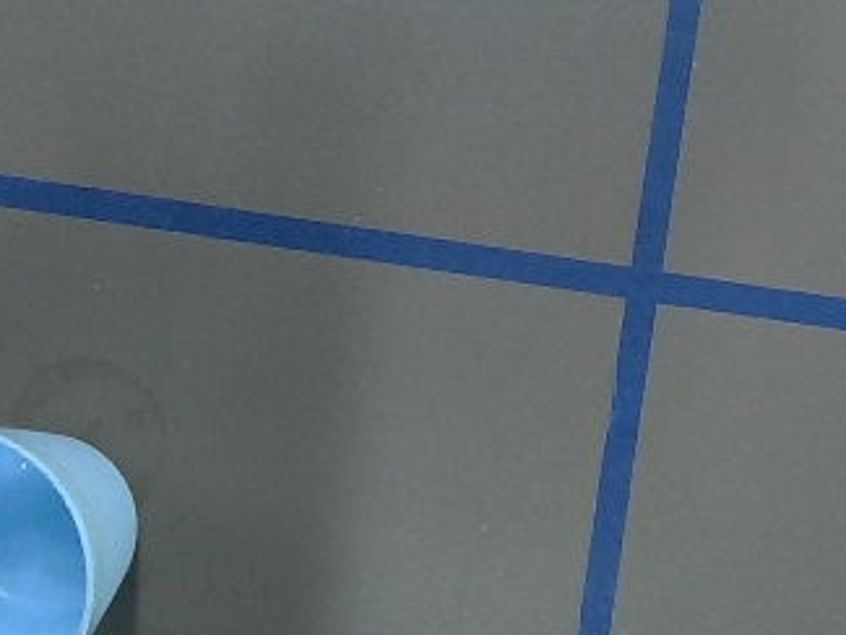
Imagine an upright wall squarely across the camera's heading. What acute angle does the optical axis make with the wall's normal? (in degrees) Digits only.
90
